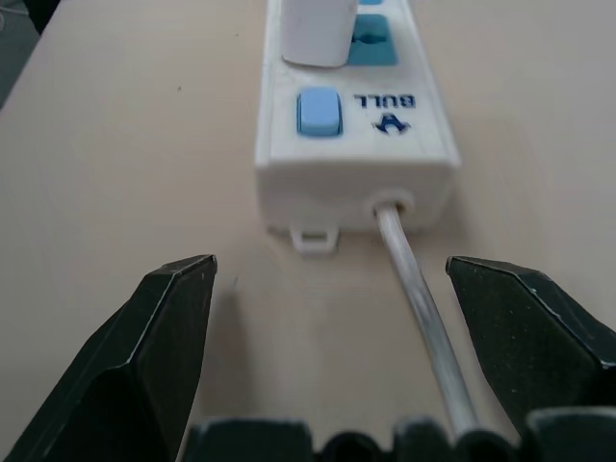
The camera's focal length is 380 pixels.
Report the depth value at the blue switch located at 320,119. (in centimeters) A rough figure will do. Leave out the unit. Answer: 10
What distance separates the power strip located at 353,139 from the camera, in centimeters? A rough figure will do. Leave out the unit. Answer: 11
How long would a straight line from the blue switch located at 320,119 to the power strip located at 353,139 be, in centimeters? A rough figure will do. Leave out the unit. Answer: 1
